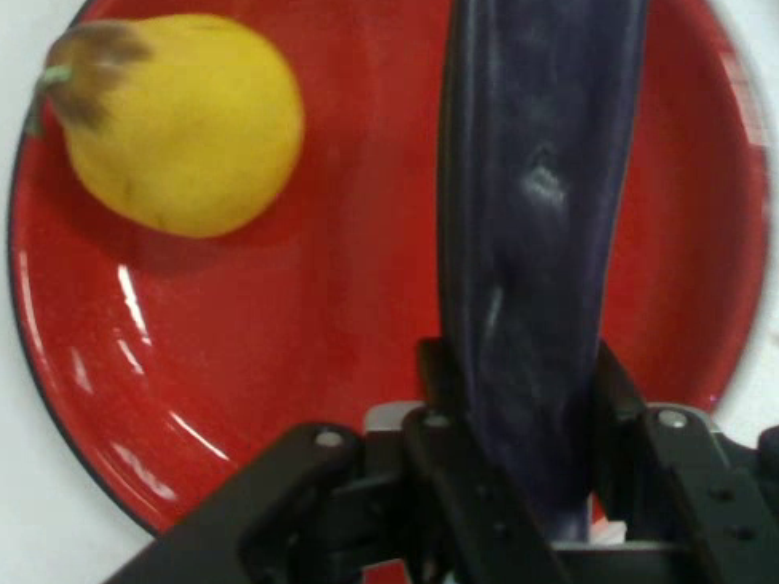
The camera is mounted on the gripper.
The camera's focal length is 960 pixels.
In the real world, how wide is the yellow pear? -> 8.1 cm wide.
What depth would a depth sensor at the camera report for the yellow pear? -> 27.8 cm or so.
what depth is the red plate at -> About 33.5 cm.
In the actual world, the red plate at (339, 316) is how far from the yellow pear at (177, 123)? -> Looks like 9.6 cm.
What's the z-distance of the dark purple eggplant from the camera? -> Maybe 15.6 cm.
